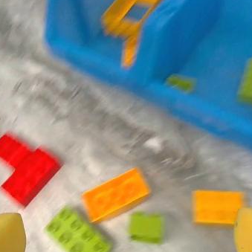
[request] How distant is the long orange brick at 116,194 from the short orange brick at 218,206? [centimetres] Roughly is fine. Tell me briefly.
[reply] Roughly 10 centimetres in a straight line.
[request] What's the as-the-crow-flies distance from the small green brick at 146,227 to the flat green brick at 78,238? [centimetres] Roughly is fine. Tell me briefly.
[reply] Around 7 centimetres.
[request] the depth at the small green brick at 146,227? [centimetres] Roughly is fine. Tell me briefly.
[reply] It's 27 centimetres away.
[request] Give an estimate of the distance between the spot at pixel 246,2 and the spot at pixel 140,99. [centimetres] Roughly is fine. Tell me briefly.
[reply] They're about 22 centimetres apart.
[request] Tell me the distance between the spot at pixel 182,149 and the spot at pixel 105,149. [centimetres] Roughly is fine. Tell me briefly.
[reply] 9 centimetres
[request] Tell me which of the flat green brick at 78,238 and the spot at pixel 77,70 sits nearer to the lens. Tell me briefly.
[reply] The nearer one is the flat green brick at 78,238.
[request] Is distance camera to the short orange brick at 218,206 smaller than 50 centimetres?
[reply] Yes.
